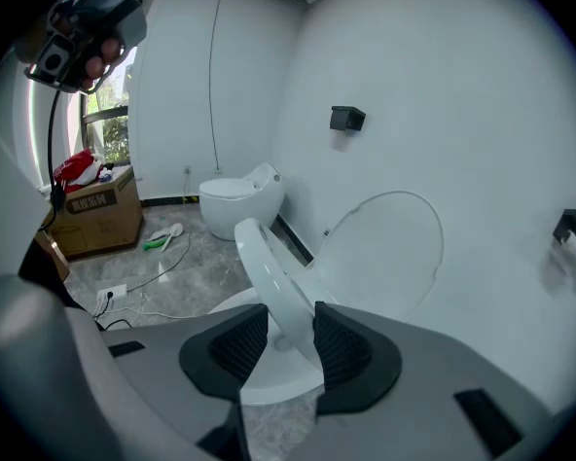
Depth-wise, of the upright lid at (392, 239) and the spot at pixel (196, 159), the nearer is the upright lid at (392, 239).
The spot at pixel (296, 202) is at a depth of 1263 millimetres.
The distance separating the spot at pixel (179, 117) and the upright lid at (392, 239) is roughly 1833 millimetres.
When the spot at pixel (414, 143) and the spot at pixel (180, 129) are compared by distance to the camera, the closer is the spot at pixel (414, 143).
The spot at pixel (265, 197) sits 1022 millimetres from the camera.
